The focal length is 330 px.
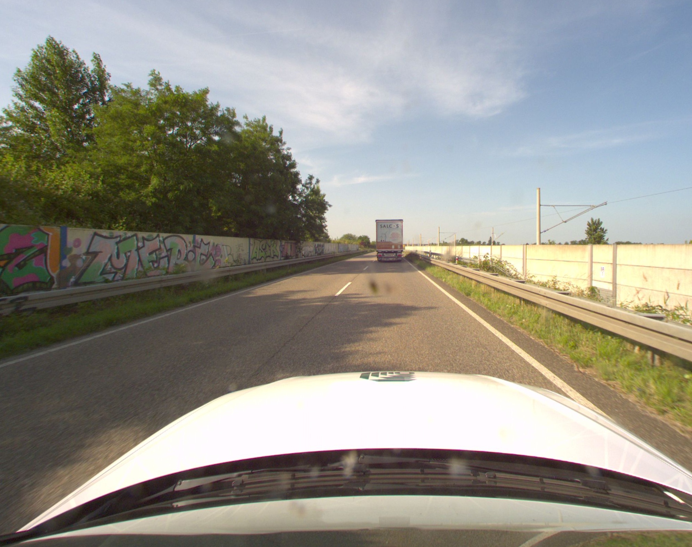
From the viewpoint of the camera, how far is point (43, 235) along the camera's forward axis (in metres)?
9.39

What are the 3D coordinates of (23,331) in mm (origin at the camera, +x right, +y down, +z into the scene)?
(-5181, 888, 6177)

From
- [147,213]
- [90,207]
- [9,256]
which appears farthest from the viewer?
[147,213]

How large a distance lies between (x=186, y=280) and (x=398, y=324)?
304 inches

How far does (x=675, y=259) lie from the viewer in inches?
477

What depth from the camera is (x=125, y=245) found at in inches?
477

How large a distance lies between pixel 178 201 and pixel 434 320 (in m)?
17.1

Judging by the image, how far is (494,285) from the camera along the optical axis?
847 cm

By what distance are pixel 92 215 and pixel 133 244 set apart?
161 inches

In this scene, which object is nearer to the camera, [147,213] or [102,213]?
[102,213]

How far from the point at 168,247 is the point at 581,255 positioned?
21.3 m

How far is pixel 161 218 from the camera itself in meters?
17.6

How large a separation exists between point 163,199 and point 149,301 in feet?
38.3

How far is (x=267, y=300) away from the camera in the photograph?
10070mm

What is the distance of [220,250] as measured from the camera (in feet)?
59.9

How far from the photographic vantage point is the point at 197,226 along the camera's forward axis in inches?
733

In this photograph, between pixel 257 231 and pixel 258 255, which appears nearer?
pixel 258 255

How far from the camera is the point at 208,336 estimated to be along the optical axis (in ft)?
20.0

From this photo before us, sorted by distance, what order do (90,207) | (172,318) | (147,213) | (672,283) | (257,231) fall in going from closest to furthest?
(172,318) → (672,283) → (90,207) → (147,213) → (257,231)

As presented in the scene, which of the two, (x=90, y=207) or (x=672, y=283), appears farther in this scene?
(x=90, y=207)

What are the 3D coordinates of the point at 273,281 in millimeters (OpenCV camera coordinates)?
(-3188, 299, 15824)

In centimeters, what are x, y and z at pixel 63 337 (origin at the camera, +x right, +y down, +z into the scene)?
(-476, 104, 642)

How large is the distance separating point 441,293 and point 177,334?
7.34 meters
